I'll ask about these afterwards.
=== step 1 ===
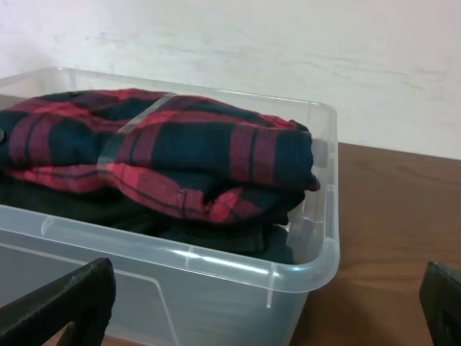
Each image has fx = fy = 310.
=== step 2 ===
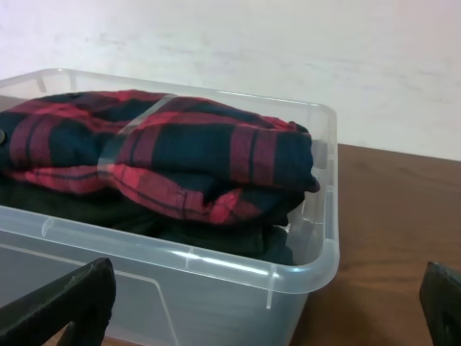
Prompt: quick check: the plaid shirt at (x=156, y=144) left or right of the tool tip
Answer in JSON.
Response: {"answer": "left"}

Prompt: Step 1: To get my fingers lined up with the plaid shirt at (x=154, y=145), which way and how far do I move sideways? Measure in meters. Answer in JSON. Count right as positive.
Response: {"right_m": -0.077}

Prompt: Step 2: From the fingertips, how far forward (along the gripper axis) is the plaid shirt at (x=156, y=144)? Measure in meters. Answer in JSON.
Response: {"answer_m": 0.127}

